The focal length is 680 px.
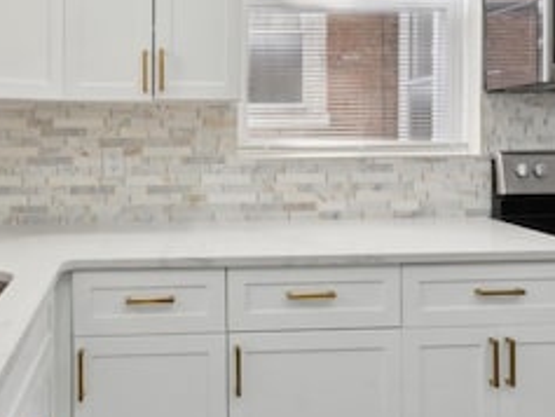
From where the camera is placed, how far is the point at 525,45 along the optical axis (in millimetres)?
2510

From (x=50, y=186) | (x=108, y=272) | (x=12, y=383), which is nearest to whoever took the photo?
(x=12, y=383)

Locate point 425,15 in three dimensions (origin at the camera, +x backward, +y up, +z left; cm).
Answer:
(-284, 81, -60)

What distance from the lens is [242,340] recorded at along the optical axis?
6.88 feet

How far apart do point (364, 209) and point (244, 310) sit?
847 millimetres

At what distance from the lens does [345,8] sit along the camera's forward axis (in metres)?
2.73

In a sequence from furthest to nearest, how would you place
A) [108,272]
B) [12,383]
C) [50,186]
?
[50,186], [108,272], [12,383]

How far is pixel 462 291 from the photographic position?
7.30 ft

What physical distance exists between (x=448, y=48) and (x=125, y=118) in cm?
135

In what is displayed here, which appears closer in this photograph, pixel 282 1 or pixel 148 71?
pixel 148 71

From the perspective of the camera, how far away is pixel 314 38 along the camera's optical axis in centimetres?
275

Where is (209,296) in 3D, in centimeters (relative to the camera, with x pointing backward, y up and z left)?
(-207, -25, 21)

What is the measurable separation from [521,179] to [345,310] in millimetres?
1072

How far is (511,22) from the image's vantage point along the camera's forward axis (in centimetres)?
258

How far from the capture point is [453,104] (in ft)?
9.47

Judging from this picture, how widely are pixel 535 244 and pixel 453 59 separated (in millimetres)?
919

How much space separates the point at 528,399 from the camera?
2295 millimetres

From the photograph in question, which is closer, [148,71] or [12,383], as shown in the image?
[12,383]

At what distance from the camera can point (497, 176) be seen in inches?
111

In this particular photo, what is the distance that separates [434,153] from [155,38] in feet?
4.07

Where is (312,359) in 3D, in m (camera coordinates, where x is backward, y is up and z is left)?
(-2.15, -0.44, -0.09)

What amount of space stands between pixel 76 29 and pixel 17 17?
206mm
